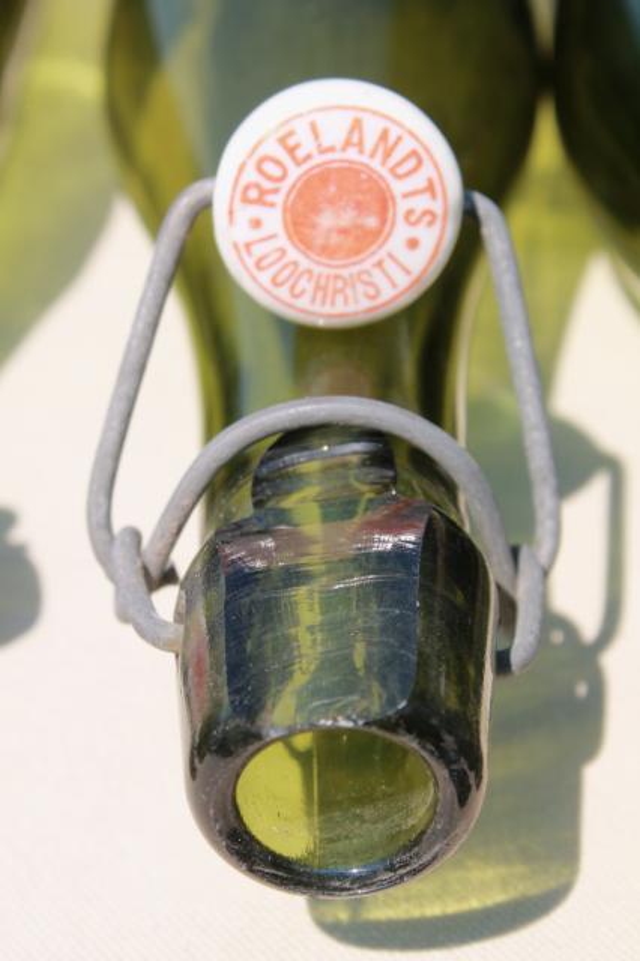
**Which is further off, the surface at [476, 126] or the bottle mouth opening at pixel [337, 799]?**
The surface at [476, 126]

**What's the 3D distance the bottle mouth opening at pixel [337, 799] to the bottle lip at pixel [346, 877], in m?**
About 0.009 m

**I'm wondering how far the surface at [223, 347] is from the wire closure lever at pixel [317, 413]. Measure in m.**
About 0.045 m

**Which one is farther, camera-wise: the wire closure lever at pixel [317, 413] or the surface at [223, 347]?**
The surface at [223, 347]

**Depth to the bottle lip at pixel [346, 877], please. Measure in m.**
About 0.200 m

